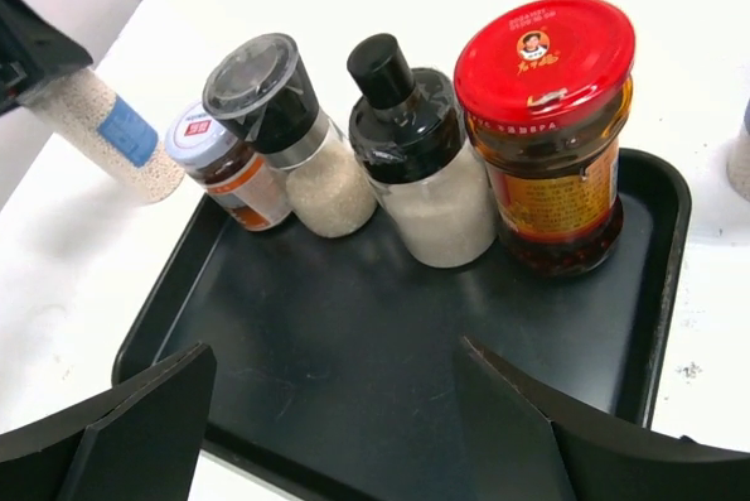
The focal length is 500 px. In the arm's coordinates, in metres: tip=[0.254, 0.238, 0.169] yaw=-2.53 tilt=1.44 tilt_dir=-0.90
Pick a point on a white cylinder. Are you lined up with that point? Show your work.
White cylinder: at (85, 111)
Spot straight below the gripper: (456, 456)
Gap right in the image ≈ -0.236 m
Gap up in the image ≈ 0.266 m
Image right, in the arm's axes = (cos(yaw), sin(yaw)) = (cos(-2.53), sin(-2.53)) = (-0.819, -0.574)
Image up, in the arm's axes = (-sin(yaw), cos(yaw)) = (0.574, -0.819)
Move = gap right × image right + gap up × image up = -0.236 × (-0.819, -0.574) + 0.266 × (0.574, -0.819) = (0.346, -0.082) m
New position = tip + move = (0.254, 0.238) + (0.346, -0.082) = (0.600, 0.156) m
Distance to move = √(0.346² + (-0.082)²) = 0.356 m
Lined up (within 0.02 m)? 0.356 ≥ 0.02, so no
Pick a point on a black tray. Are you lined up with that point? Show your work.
Black tray: at (330, 333)
Spot straight below the gripper: (456, 456)
Gap right in the image ≈ -0.073 m
Gap up in the image ≈ 0.087 m
Image right, in the arm's axes = (cos(yaw), sin(yaw)) = (cos(-2.53), sin(-2.53)) = (-0.819, -0.574)
Image up, in the arm's axes = (-sin(yaw), cos(yaw)) = (0.574, -0.819)
Move = gap right × image right + gap up × image up = -0.073 × (-0.819, -0.574) + 0.087 × (0.574, -0.819) = (0.110, -0.029) m
New position = tip + move = (0.254, 0.238) + (0.110, -0.029) = (0.364, 0.209) m
Distance to move = √(0.110² + (-0.029)²) = 0.114 m
Lined up (within 0.02 m)? 0.114 ≥ 0.02, so no
